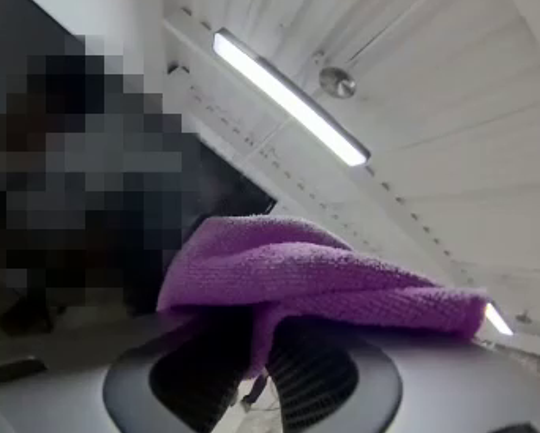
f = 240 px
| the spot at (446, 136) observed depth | 4.1 ft |
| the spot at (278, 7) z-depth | 3.7 ft |
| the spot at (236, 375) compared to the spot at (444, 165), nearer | The spot at (236, 375) |
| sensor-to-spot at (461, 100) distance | 3.2 ft |
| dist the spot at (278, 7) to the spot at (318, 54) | 1.3 ft |
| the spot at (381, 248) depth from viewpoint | 12.1 ft |
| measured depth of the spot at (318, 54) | 4.3 ft |
